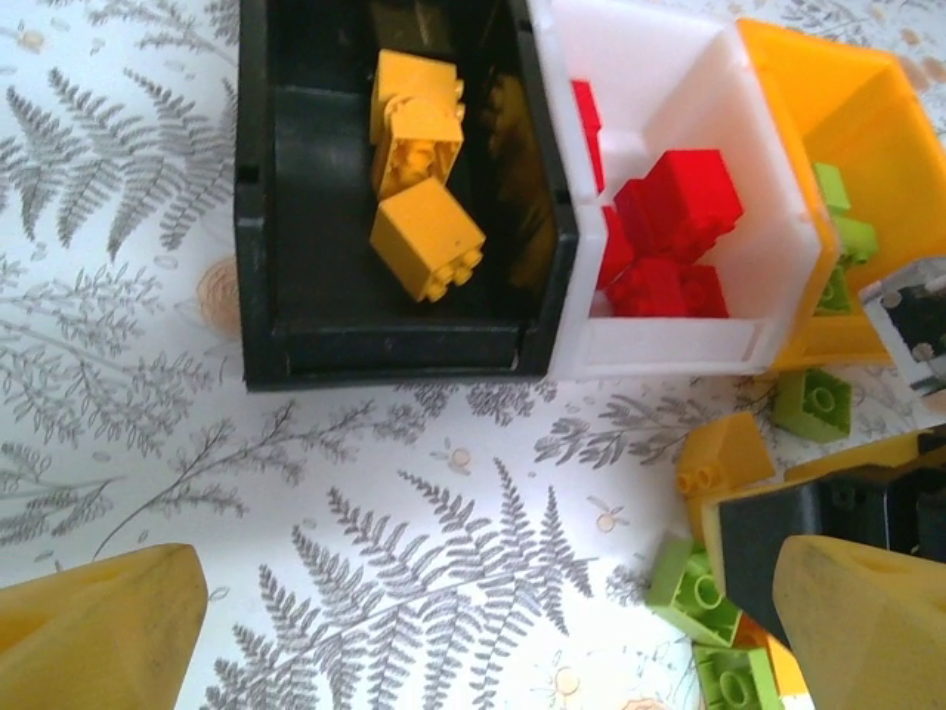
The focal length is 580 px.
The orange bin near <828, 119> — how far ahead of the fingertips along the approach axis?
The forward distance from the fingertips along the approach axis to the orange bin near <828, 119> is 32.3 cm.
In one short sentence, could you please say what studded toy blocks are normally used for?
They are normally used for building things in play by fitting them together.
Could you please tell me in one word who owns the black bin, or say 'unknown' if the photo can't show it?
Unknown
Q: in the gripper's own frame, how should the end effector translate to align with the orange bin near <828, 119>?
Getting the TCP in line with the orange bin near <828, 119> takes 22.0 cm to the right and 4.9 cm up.
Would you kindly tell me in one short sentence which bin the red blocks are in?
The red blocks are in the white bin.
